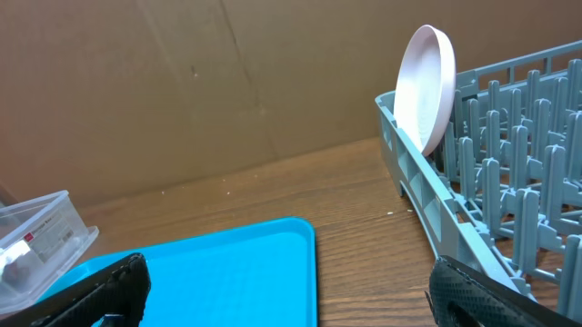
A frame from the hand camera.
Operator: What's the as-the-crow-flies distance from the surface at [401, 24] to the brown cardboard wall seen at [182, 82]?
A) 31.3 inches
B) 16.8 inches
C) 9.0 inches
Robot: B)
Operator: What's the as-the-crow-flies distance from the surface at [57, 110] to the surface at [107, 274]?
A) 70.0 inches
B) 29.7 inches
C) 45.6 inches
Robot: B)
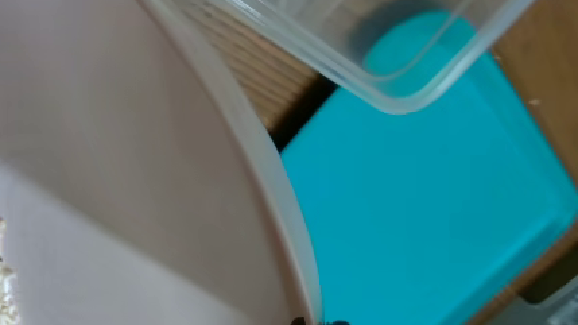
Operator: What's the as-the-crow-flies distance from the large teal tray seen at [441, 209] to the surface at [237, 61]?
A) 4.3 inches
B) 9.5 inches
Robot: B)
Operator: What's the as-the-crow-flies distance from the surface at [403, 140] to the surface at [542, 271]?
A) 34.0 inches
B) 17.0 inches
C) 8.5 inches
Robot: B)
